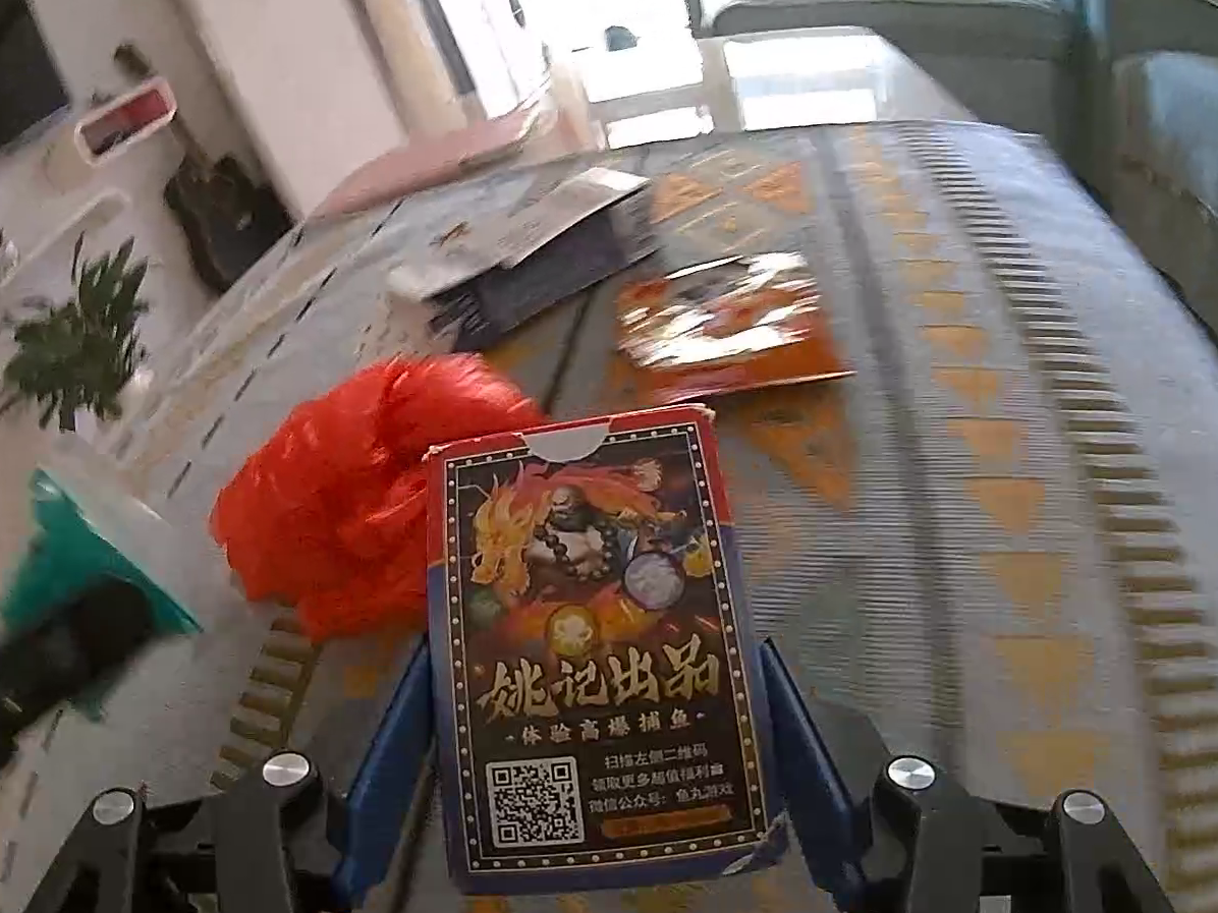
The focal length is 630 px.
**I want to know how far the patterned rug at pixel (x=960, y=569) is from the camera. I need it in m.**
0.152 m

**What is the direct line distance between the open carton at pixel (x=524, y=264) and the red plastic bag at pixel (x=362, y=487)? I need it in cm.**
14.5 cm

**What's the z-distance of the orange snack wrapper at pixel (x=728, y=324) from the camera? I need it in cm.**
23.2 cm

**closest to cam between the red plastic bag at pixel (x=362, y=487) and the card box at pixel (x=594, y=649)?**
the card box

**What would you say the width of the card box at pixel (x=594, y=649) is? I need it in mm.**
55 mm

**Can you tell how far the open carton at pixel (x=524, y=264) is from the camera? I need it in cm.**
27.2 cm

